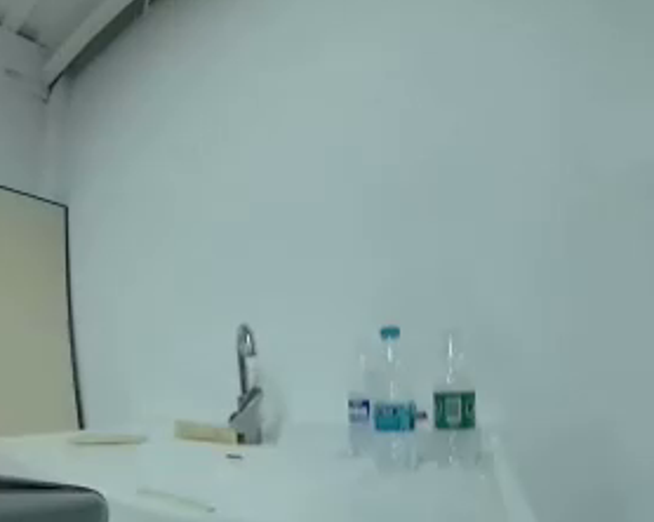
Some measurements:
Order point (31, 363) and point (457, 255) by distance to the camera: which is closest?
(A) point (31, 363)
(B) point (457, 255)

B

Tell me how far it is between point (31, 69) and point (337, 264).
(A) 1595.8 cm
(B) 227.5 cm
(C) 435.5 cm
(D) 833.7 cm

B

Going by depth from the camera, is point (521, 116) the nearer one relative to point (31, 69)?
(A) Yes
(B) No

A

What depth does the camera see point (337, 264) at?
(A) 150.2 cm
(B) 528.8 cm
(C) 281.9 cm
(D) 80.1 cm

D

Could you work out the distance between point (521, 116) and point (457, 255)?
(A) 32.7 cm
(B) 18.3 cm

A

